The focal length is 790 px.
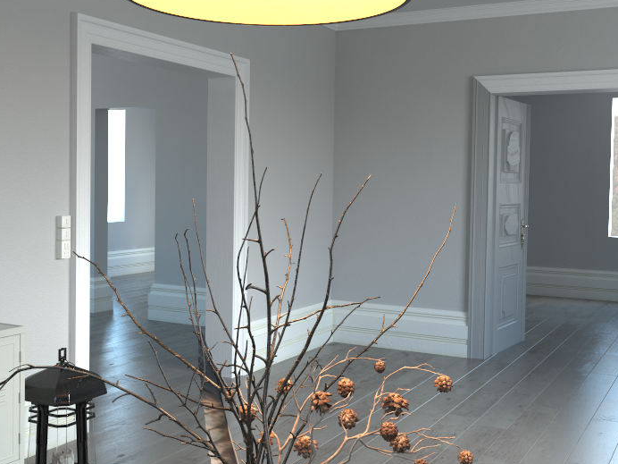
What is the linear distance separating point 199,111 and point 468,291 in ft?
9.87

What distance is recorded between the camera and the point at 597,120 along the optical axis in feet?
31.4

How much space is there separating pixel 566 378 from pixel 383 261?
1729 millimetres

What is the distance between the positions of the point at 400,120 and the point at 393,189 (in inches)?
22.6

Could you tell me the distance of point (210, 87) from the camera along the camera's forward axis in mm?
5465

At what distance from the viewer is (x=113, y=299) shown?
898 centimetres

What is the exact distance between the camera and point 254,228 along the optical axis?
5681mm

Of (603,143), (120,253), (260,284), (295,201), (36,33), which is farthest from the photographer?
(120,253)

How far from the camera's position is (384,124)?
653 centimetres

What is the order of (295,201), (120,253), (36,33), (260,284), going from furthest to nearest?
(120,253), (295,201), (260,284), (36,33)

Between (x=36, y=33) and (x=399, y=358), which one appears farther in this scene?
(x=399, y=358)

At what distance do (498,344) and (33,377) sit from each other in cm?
408

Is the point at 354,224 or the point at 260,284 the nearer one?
the point at 260,284

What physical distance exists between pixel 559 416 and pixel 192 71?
312 cm

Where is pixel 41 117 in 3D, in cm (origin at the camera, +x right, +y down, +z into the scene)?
(-132, -56, 389)

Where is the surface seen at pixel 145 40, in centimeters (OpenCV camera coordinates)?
(-94, -110, 451)

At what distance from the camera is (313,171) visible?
21.1 feet

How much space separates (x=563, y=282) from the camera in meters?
9.79

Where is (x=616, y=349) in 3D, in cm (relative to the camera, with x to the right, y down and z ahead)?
(259, 98, 670)

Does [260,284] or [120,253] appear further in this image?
[120,253]

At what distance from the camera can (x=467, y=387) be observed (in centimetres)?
534

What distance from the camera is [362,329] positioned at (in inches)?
263

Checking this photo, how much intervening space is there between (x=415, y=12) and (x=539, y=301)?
14.6 feet
